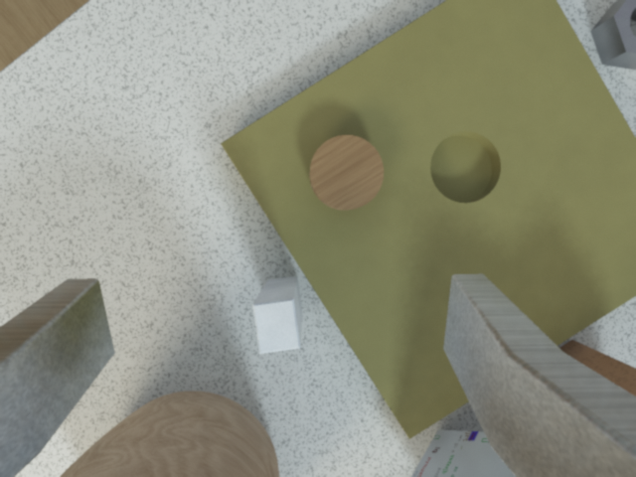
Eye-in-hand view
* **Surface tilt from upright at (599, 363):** 0°
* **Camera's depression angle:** 87°
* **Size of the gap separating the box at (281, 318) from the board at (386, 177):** 0.5 cm
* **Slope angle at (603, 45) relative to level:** 90°
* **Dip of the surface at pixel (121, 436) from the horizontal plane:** 88°
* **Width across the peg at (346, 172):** 4.2 cm
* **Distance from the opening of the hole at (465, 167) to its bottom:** 1.3 cm
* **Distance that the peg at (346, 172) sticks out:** 1.6 cm
